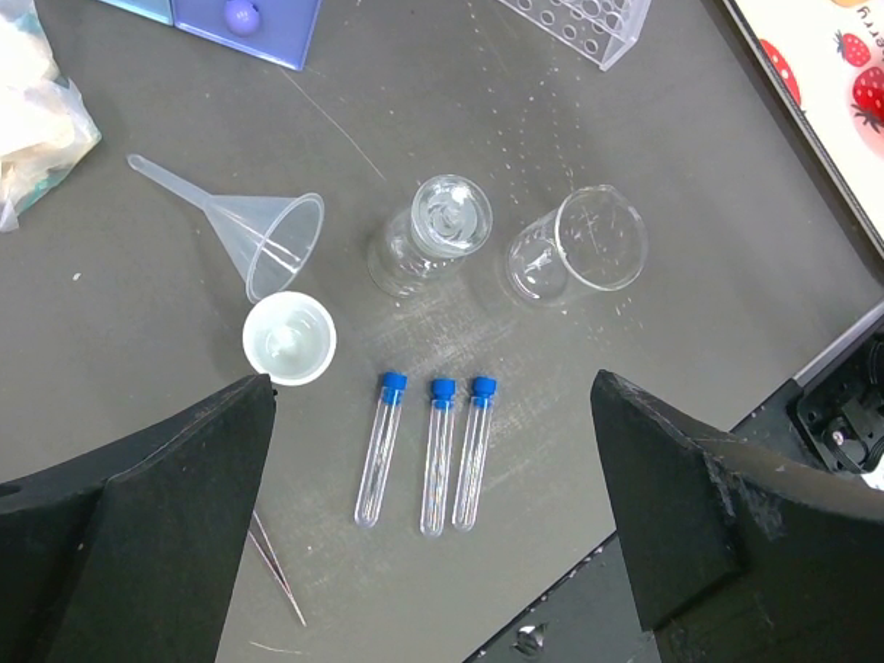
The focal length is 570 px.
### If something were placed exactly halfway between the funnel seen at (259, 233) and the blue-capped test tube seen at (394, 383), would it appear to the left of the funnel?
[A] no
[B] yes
[A] no

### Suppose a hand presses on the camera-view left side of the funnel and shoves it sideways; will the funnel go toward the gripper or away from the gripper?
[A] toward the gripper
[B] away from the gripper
[A] toward the gripper

